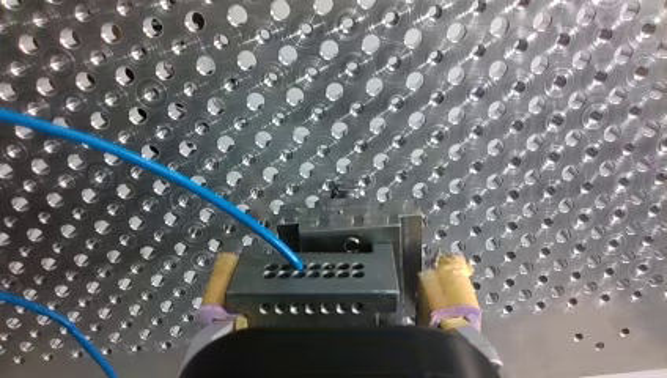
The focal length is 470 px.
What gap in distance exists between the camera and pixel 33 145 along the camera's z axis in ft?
0.845

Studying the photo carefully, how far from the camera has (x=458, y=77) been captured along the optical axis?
24.9cm

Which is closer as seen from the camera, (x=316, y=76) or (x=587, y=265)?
(x=316, y=76)

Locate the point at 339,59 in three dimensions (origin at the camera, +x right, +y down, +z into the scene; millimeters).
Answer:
(2, -73, 243)

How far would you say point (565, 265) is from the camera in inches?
11.93

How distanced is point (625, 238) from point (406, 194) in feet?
0.462

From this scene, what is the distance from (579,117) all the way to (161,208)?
0.242 meters

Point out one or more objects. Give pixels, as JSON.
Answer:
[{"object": "metal connector", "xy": [315, 285]}, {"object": "blue cable", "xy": [158, 169]}]

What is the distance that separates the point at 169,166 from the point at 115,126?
3.4 centimetres

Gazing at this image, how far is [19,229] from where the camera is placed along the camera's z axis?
281mm

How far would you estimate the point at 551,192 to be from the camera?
0.922 ft

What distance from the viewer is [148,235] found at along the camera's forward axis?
28.7 centimetres

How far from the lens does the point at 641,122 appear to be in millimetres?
261

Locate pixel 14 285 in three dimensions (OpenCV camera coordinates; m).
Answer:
(-0.202, 0.053, 0.299)

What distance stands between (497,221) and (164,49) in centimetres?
21.1

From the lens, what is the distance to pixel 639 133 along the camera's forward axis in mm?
264

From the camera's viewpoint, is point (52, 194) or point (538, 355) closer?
point (52, 194)
